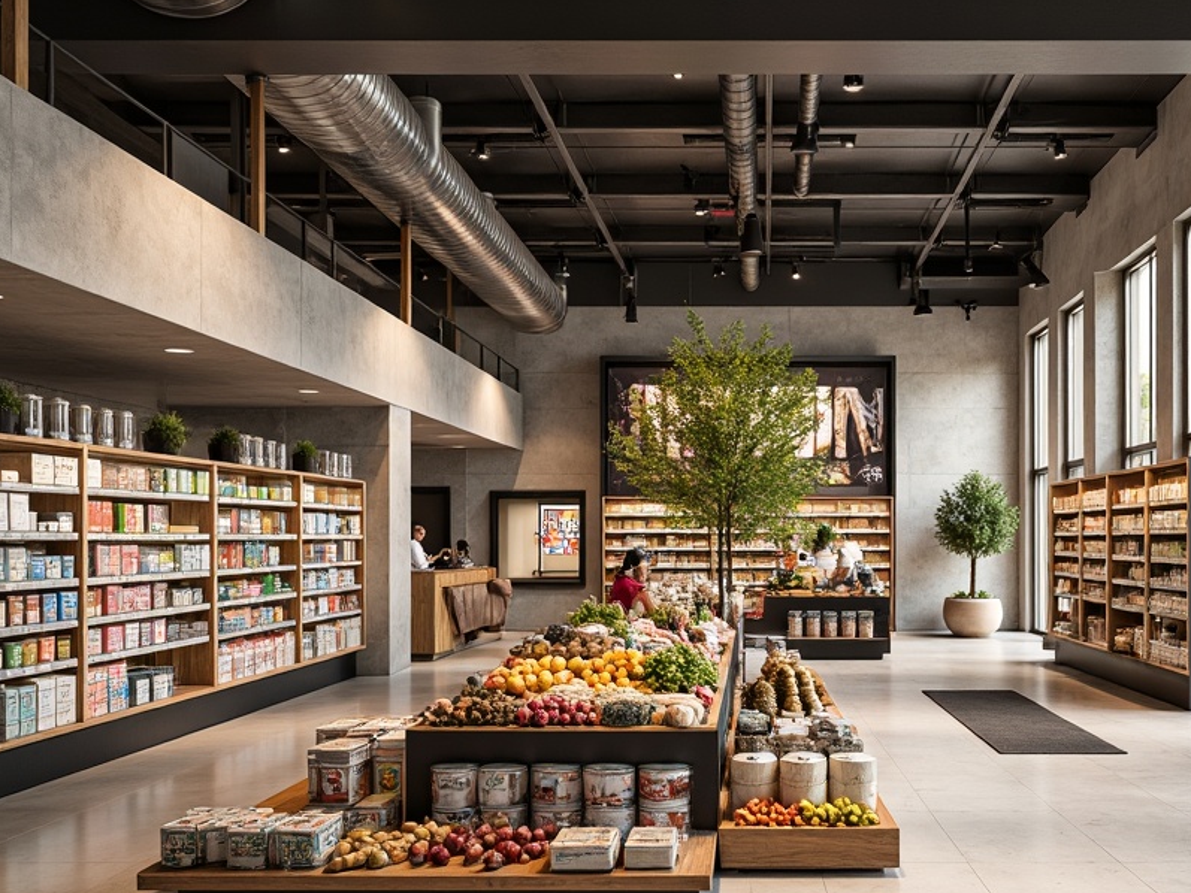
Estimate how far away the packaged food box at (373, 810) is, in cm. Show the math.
Edges: (345, 814), (400, 809)
Actual size ≈ 23.3 cm
Apparent size = √((400 − 345)² + (814 − 809)²) = 55 px
Focal length ≈ 1380 px
Depth = focal length × actual size ÷ apparent size = 1380 × 23.3 ÷ 55 = 584.6 cm
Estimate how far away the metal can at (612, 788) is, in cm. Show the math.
Edges: (582, 784), (635, 784)
Actual size ≈ 22.0 cm
Apparent size = 635 − 582 = 53 px
Depth = focal length × actual size ÷ apparent size = 1380 × 22.0 ÷ 53 = 572.8 cm
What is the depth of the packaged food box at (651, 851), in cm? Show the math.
Edges: (623, 848), (679, 848)
Actual size ≈ 21.6 cm
Apparent size = 679 − 623 = 56 px
Depth = focal length × actual size ÷ apparent size = 1380 × 21.6 ÷ 56 = 532.3 cm
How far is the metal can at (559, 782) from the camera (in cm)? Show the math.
Edges: (529, 785), (582, 785)
Actual size ≈ 22.2 cm
Apparent size = 582 − 529 = 53 px
Depth = focal length × actual size ÷ apparent size = 1380 × 22.2 ÷ 53 = 578.0 cm
